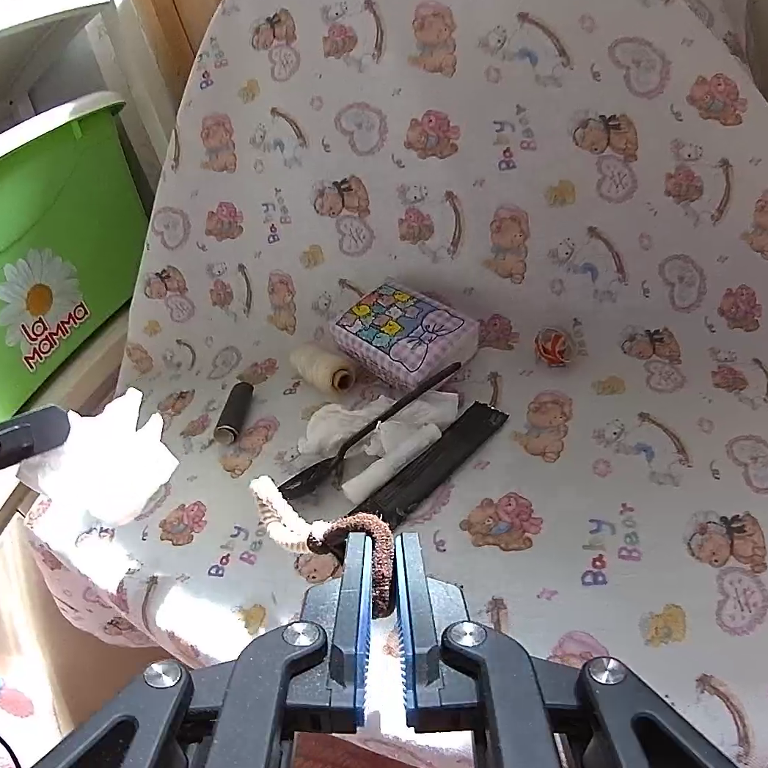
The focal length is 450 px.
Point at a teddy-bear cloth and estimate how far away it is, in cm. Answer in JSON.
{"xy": [603, 265], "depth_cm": 24.1}
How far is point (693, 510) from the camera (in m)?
0.16
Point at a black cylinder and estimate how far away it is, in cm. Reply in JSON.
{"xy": [234, 412], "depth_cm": 28.2}
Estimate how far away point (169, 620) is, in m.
0.19
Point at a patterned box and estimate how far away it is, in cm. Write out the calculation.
Location: (405, 335)
Edges: (345, 310), (461, 365)
Apparent size = √((461 - 345)² + (365 - 310)²) = 128 px
Real size ≈ 7.8 cm
Distance from the camera = focal length · real size / apparent size = 450 · 7.8 / 128 = 27.4 cm
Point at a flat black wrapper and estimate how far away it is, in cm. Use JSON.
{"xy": [441, 456], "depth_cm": 21.5}
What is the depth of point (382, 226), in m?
0.28
